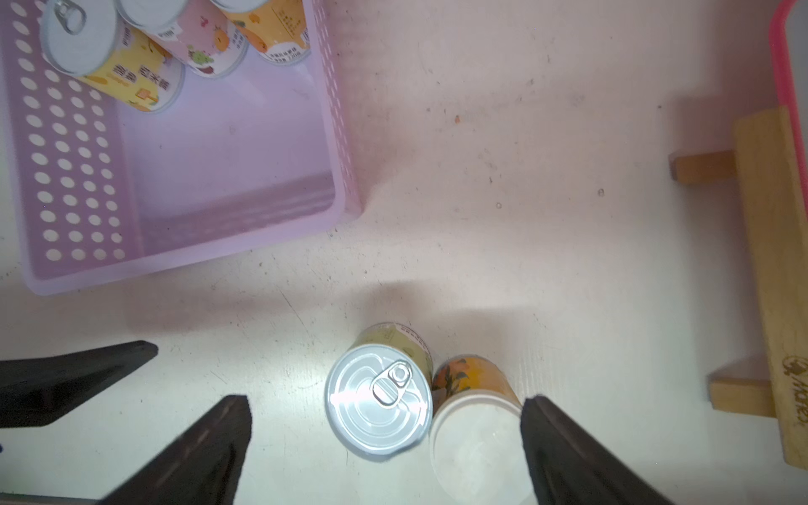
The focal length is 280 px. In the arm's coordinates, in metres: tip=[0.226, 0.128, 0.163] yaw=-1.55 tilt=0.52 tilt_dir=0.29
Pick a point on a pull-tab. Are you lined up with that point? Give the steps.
Pull-tab: pixel (388, 386)
Where the gripper would land: (420, 319)
Gap right in the picture ≈ -0.019 m
Gap up in the picture ≈ -0.033 m
Picture right, in the arm's axes = (cos(yaw), sin(yaw)) = (cos(-1.55), sin(-1.55)) = (0.021, -1.000)
Picture up, in the arm's axes = (-sin(yaw), cos(yaw)) = (1.000, 0.021)
Move = gap right × picture right + gap up × picture up = -0.019 × (0.021, -1.000) + (-0.033) × (1.000, 0.021) = (-0.033, 0.018) m
Target = tip + move = (0.226, 0.128) + (-0.033, 0.018) = (0.193, 0.146) m
Length of the move = √((-0.033)² + 0.018²) = 0.038 m
Lined up (within 0.02 m)? 0.038 ≥ 0.02, so no
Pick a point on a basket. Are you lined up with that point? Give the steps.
Basket: pixel (144, 193)
Where the gripper would land: (420, 319)
Gap right in the picture ≈ -0.284 m
Gap up in the picture ≈ 0.112 m
Picture right, in the arm's axes = (cos(yaw), sin(yaw)) = (cos(-1.55), sin(-1.55)) = (0.021, -1.000)
Picture up, in the arm's axes = (-sin(yaw), cos(yaw)) = (1.000, 0.021)
Move = gap right × picture right + gap up × picture up = -0.284 × (0.021, -1.000) + 0.112 × (1.000, 0.021) = (0.106, 0.286) m
Target = tip + move = (0.226, 0.128) + (0.106, 0.286) = (0.332, 0.414) m
Length of the move = √(0.106² + 0.286²) = 0.305 m
Lined up (within 0.02 m)? 0.305 ≥ 0.02, so no
